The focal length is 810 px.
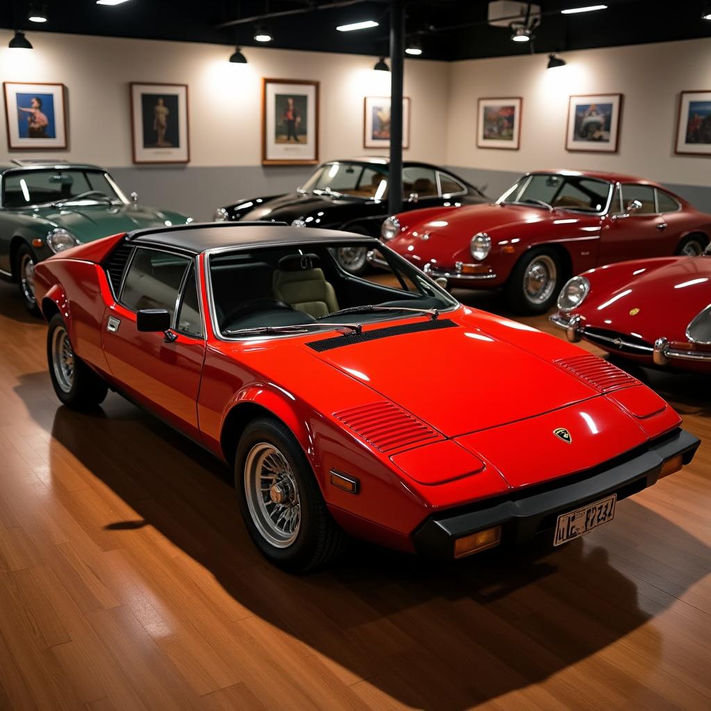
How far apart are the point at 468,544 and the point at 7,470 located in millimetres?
2741

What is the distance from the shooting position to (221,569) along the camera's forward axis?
10.8 feet

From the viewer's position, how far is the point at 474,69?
50.1 feet

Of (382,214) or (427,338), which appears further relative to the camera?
(382,214)

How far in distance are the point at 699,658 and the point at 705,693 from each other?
0.63ft

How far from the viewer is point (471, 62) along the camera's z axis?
15.3 meters

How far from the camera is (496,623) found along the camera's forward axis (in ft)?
9.62

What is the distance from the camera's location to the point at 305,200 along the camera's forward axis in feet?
33.6

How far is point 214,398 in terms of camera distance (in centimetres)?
348

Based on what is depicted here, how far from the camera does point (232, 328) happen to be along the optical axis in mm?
3633

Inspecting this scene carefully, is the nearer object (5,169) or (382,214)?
(5,169)

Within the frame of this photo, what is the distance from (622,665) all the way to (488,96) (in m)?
13.7

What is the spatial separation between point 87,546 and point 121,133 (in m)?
10.4

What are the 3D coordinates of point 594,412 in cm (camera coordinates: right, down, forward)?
(93, 22, 318)

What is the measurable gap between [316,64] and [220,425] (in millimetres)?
11939

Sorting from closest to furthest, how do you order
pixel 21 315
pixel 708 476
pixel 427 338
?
pixel 427 338
pixel 708 476
pixel 21 315

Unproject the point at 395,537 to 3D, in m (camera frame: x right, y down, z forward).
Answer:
(0.13, 0.61, 2.71)

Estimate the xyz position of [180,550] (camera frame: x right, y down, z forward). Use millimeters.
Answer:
(-744, 827, 3453)

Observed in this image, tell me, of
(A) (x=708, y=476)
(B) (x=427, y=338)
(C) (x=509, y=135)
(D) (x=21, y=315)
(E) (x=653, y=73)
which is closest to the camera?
(B) (x=427, y=338)

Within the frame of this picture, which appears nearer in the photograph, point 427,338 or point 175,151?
point 427,338

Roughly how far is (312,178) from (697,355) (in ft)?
22.9

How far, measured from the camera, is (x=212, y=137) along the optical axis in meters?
13.5

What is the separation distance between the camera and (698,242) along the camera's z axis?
30.4ft
